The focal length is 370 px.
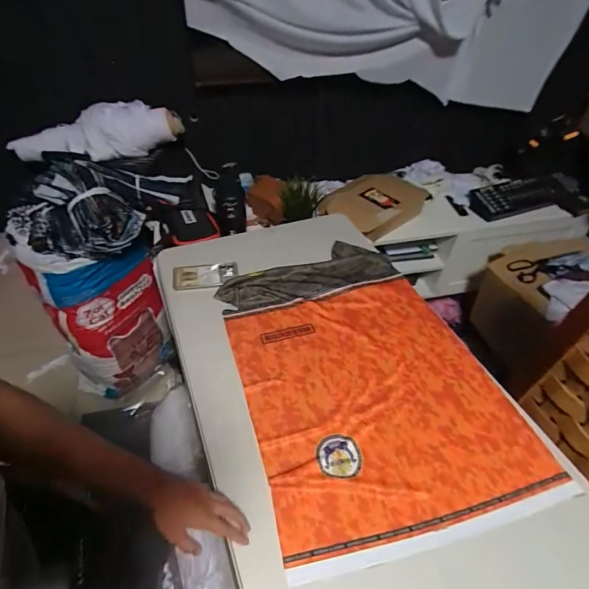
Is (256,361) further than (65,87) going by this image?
No

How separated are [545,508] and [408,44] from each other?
121.2 centimetres

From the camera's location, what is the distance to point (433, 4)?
1.09 m

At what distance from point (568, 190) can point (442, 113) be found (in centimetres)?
60.9

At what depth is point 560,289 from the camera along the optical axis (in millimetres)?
1190

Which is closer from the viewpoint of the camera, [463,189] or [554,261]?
[554,261]

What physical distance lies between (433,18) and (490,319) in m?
1.05

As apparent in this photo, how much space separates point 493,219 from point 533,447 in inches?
35.80

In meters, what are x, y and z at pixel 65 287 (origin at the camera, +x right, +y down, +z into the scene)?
(-0.704, -0.020, 1.104)

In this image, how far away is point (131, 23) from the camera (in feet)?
2.88

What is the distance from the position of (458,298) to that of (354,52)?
107.3 centimetres

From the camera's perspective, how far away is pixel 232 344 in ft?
2.75

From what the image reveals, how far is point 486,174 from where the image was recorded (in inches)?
60.91

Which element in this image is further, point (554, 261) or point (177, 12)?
point (554, 261)

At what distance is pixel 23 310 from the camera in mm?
2057

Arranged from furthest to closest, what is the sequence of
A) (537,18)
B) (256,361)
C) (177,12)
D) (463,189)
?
1. (463,189)
2. (537,18)
3. (177,12)
4. (256,361)

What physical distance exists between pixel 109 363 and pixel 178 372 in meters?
0.37

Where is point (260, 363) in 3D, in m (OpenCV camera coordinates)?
(-0.075, 0.148, 0.803)

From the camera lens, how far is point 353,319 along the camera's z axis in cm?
89.8

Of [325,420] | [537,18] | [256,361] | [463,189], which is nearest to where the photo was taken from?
[325,420]

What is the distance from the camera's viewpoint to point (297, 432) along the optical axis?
2.291ft

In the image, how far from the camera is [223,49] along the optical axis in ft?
3.47

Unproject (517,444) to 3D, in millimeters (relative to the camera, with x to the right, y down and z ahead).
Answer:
(400, 270, 699)
